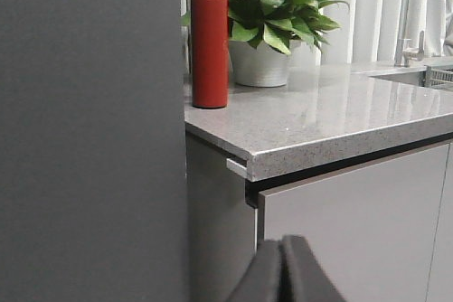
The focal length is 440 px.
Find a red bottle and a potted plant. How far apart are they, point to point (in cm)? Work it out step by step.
Red bottle: at (210, 41), depth ≈ 88.2 cm
Potted plant: at (261, 4), depth ≈ 111.4 cm
Difference across the image ≈ 17.2 cm
Depth difference = 111.4 − 88.2 = 23.2 cm
Distance = √(difference across the image² + depth difference²) = √(17.2² + 23.2²) = 28.9 cm
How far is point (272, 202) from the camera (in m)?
0.685
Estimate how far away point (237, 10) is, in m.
1.155
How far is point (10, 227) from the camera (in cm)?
48.7
